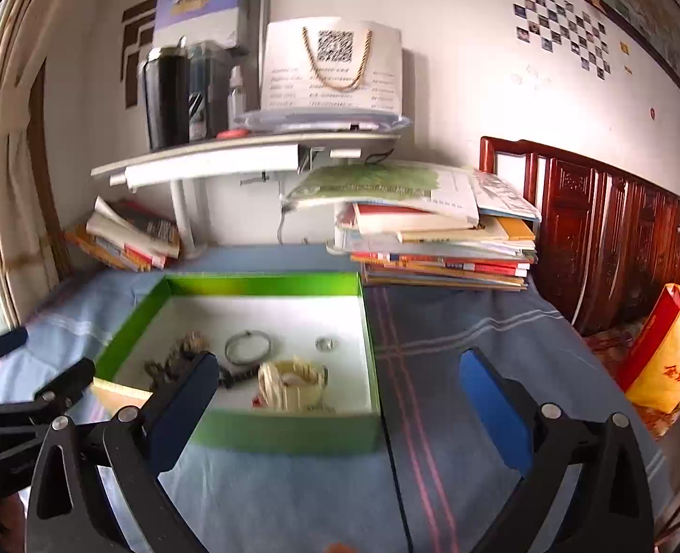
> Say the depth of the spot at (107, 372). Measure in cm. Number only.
22.0
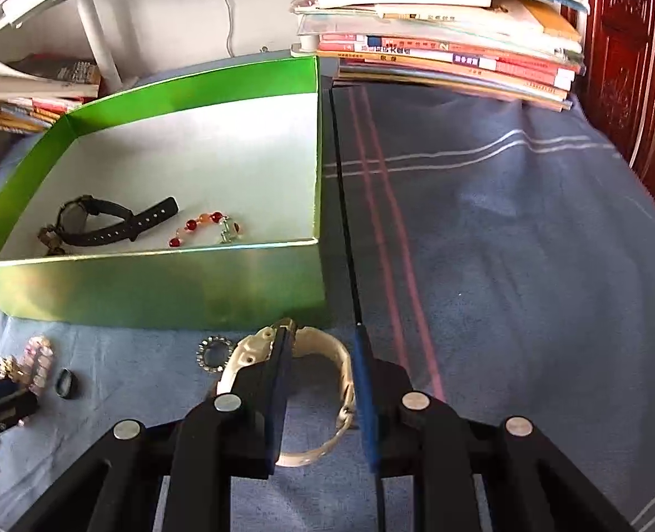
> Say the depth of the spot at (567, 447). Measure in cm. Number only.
12.8
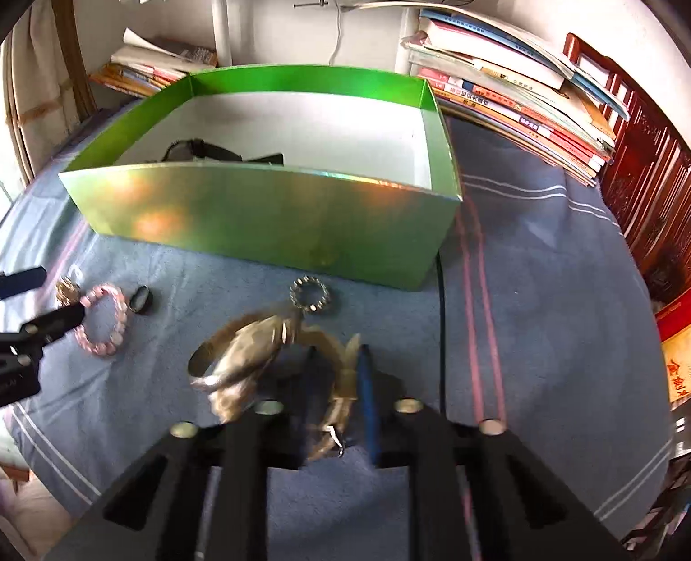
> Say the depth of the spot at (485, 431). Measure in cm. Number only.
6.4
